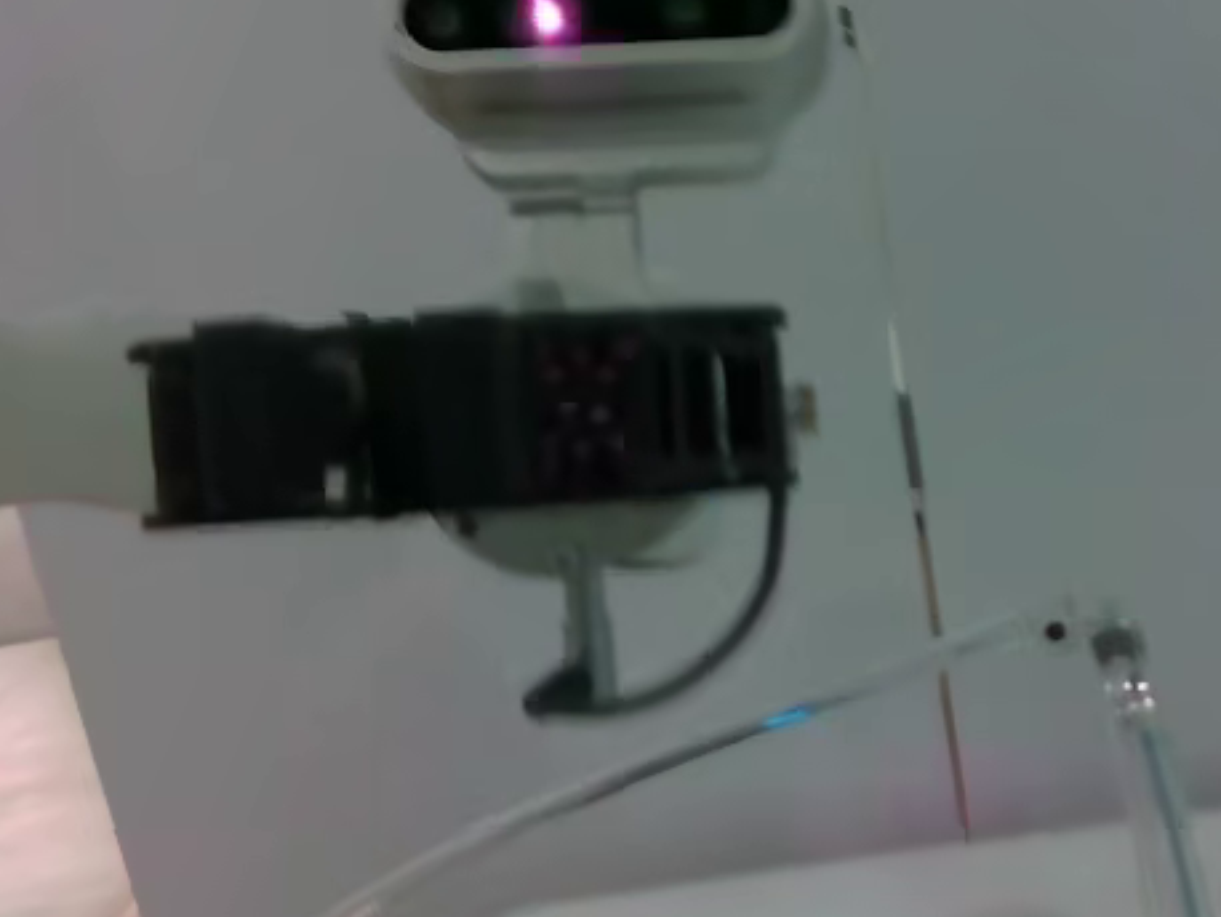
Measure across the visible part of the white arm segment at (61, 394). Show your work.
True size ≈ 3.9 cm
Edges: (61, 326), (61, 499)
Size in pixels = 499 − 326 = 173 px
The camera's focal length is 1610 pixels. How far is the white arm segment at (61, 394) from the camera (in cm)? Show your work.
Distance from the camera = focal length × true size / size in pixels = 1610 × 3.9 / 173 = 36.3 cm
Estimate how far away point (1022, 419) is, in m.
0.71
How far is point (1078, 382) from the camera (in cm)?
71.1
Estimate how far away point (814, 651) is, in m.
0.73
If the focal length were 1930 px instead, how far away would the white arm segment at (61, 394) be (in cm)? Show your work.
Distance from the camera = focal length × true size / size in pixels = 1930 × 3.9 / 173 = 43.5 cm
